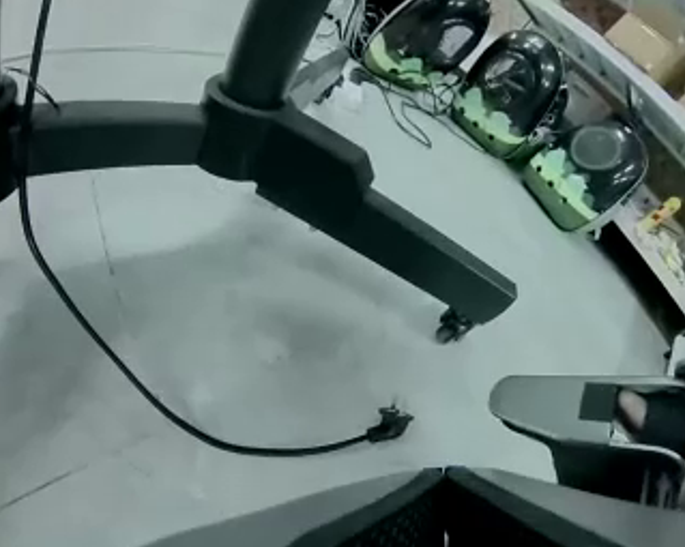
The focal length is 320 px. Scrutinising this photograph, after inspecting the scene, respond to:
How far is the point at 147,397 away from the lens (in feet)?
0.71

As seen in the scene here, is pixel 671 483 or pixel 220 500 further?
pixel 220 500

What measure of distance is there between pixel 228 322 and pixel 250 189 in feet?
0.60

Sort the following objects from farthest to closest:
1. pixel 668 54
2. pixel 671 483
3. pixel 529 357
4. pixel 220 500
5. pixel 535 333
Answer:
pixel 668 54 → pixel 535 333 → pixel 529 357 → pixel 220 500 → pixel 671 483

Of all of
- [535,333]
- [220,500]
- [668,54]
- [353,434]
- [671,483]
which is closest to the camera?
[671,483]

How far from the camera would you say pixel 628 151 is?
0.75 meters

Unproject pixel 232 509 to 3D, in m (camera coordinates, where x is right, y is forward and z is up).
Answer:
(-0.081, 0.188, -0.152)

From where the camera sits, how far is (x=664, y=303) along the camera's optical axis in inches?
43.59

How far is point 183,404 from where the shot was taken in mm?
224

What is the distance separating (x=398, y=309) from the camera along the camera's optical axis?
0.37 m

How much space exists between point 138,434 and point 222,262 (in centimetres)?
16.6

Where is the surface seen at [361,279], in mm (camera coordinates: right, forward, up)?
(21, 375, -7)

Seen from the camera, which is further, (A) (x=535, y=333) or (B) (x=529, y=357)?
(A) (x=535, y=333)

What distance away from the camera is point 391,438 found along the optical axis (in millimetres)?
256

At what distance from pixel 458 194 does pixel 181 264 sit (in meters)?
0.57

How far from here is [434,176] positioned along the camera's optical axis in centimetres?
67.6

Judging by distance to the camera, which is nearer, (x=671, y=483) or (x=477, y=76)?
(x=671, y=483)

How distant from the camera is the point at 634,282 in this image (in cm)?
109.8

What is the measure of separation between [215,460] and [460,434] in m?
0.23

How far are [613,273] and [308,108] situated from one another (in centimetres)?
121.0

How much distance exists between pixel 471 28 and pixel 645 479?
1128mm

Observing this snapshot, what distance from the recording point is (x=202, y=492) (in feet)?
0.62

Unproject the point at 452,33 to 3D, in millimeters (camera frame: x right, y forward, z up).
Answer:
(275, 821, 717)
